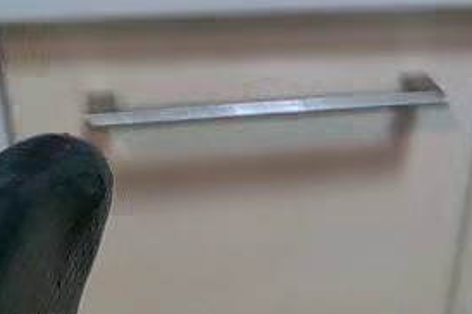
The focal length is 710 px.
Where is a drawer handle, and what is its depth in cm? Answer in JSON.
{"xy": [417, 92], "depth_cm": 43.1}
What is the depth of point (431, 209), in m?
0.487
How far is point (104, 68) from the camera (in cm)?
39.0
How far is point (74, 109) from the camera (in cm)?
39.9
